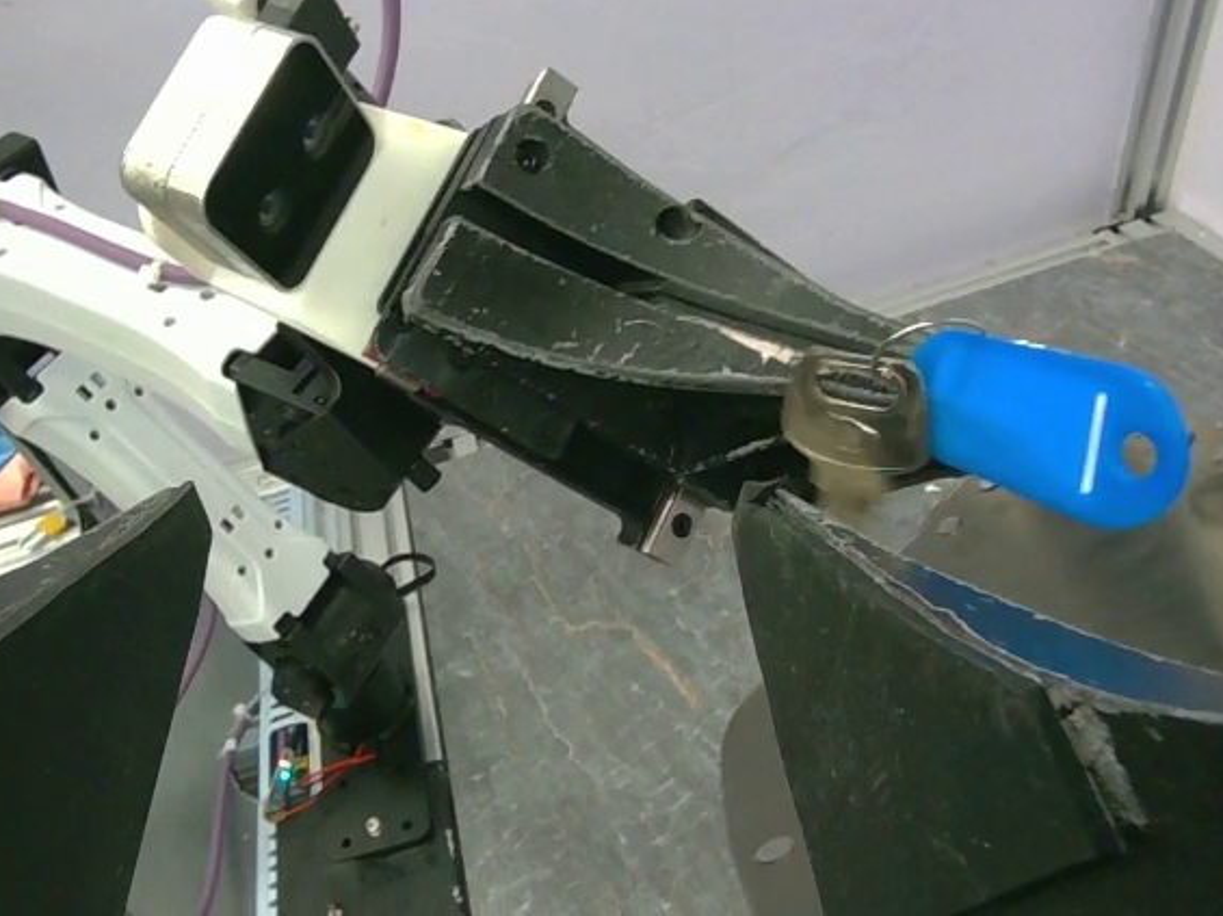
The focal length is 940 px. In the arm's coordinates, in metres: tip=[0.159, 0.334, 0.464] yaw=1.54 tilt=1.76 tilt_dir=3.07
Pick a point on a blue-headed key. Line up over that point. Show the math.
Blue-headed key: at (1040, 412)
Where the gripper would land: below the picture
Gap right in the picture ≈ 0.083 m
Gap up in the picture ≈ -0.004 m
Picture right, in the arm's axes = (cos(yaw), sin(yaw)) = (cos(1.54), sin(1.54)) = (0.031, 1.000)
Picture up, in the arm's axes = (-sin(yaw), cos(yaw)) = (-1.000, 0.031)
Move = gap right × picture right + gap up × picture up = 0.083 × (0.031, 1.000) + (-0.004) × (-1.000, 0.031) = (0.007, 0.083) m
Target = tip + move = (0.159, 0.334) + (0.007, 0.083) = (0.166, 0.417) m
Length of the move = √(0.007² + 0.083²) = 0.083 m
Already lined up (within 0.02 m)? 0.083 ≥ 0.02, so no
